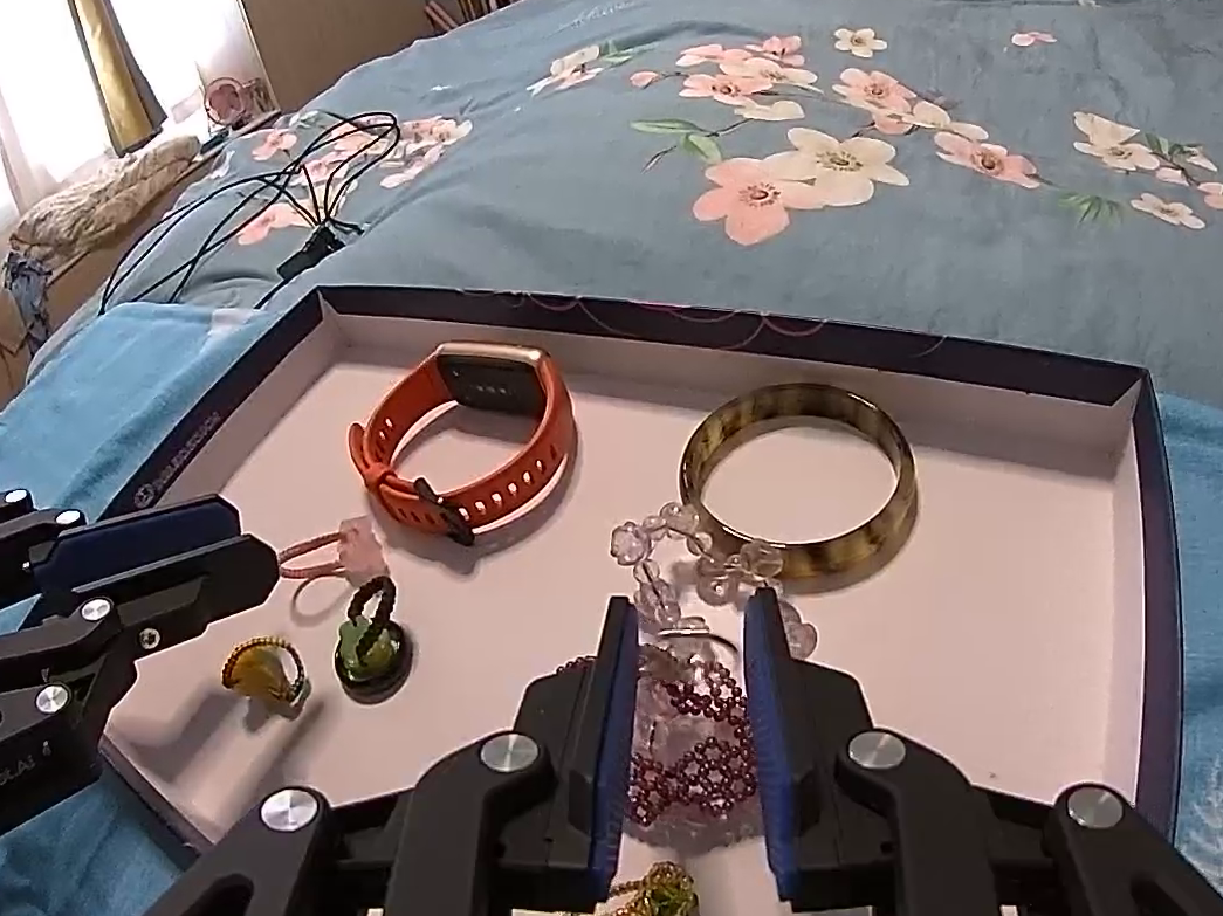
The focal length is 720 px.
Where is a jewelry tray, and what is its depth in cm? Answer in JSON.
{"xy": [1016, 636], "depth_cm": 14.9}
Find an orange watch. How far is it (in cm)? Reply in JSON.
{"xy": [495, 378], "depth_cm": 21.6}
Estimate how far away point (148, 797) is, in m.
0.119
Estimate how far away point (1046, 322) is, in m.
0.326
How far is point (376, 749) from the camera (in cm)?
15.2
